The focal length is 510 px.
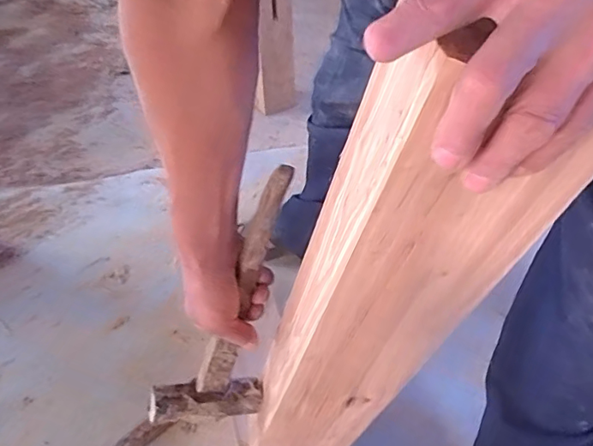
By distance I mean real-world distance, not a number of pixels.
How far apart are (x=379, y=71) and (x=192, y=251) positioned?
23.5cm

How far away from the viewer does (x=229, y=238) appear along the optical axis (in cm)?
47.7

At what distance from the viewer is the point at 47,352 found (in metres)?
0.973

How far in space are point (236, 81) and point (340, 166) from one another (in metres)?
0.100

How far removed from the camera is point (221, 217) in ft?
1.492

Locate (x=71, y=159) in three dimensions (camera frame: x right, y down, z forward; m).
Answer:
(-0.676, -0.189, 1.546)

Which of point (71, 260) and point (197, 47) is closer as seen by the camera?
point (197, 47)

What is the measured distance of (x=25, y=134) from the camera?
1.633 m

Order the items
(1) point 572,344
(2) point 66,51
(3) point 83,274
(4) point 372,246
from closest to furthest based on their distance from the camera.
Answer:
(4) point 372,246 → (1) point 572,344 → (3) point 83,274 → (2) point 66,51

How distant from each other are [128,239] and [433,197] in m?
1.032

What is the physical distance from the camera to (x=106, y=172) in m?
1.515

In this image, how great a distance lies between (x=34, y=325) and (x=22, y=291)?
0.100 meters

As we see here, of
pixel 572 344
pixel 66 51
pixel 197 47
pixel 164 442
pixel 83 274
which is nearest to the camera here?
pixel 197 47

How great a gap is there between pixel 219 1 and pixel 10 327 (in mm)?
908

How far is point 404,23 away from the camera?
0.212 metres

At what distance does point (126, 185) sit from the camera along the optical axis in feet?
4.565

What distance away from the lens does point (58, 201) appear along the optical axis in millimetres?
1311

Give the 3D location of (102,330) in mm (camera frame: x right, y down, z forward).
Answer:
(-381, 211, 1011)

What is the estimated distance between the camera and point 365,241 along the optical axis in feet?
1.024

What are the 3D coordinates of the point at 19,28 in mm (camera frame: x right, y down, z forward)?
(-1261, -883, 2342)

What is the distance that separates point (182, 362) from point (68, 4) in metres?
2.214

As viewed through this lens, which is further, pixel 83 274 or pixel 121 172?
pixel 121 172

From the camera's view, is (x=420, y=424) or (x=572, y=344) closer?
(x=572, y=344)
